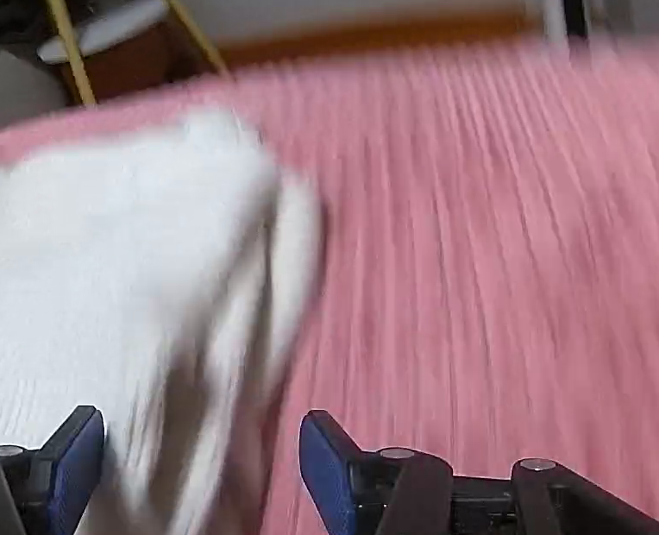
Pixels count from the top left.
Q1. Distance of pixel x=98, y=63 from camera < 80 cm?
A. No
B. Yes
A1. A. No

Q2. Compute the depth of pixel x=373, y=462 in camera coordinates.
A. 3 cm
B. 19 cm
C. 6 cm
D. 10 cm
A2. D. 10 cm

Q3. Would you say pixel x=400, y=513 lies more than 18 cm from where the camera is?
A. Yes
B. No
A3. B. No

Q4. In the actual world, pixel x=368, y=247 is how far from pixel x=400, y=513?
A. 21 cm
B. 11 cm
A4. A. 21 cm

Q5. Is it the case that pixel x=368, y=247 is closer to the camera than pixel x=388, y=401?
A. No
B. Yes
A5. A. No

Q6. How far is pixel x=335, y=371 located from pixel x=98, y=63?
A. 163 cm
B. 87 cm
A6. A. 163 cm

